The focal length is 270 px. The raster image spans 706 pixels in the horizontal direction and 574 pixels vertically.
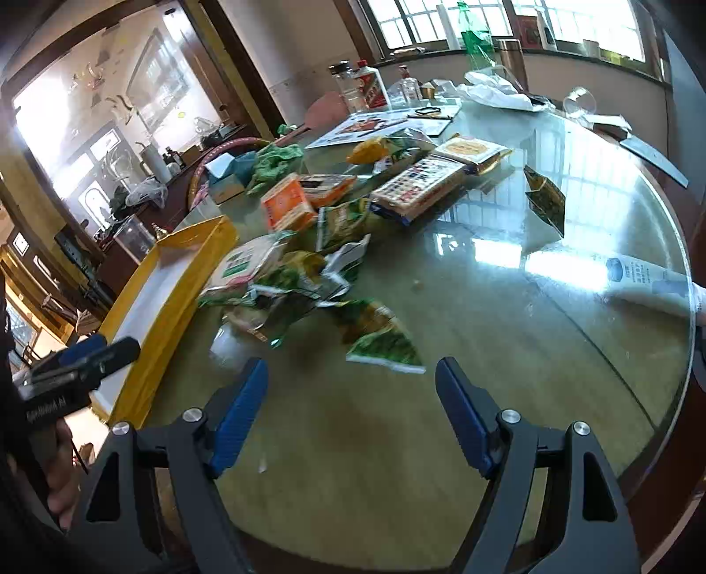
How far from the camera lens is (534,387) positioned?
0.479 feet

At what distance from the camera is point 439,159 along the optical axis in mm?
284

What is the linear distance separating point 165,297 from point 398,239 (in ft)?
1.133

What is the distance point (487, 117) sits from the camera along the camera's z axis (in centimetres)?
40.2

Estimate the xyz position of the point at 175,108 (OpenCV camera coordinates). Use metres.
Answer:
(-1.076, -1.119, 1.118)

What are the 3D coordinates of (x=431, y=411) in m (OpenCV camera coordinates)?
(0.056, 0.082, 0.168)

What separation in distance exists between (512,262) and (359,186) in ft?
0.745

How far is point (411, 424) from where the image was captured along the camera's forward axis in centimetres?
16.7

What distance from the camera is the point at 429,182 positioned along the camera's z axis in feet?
0.850

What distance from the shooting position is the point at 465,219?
269 mm

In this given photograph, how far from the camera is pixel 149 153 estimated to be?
39.93 inches

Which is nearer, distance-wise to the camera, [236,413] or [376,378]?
[236,413]

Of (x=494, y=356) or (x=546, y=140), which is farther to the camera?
(x=546, y=140)

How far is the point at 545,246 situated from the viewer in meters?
0.209

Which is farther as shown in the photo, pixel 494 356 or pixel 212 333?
pixel 212 333

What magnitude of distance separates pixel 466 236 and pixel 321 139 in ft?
1.568

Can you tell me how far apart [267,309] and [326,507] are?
156 mm

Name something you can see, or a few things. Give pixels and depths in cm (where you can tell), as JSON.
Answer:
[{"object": "white tube", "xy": [644, 278]}, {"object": "small dark foil packet", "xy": [545, 197], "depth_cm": 17.6}, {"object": "gold-edged square pack", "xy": [470, 150], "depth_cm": 27.9}]
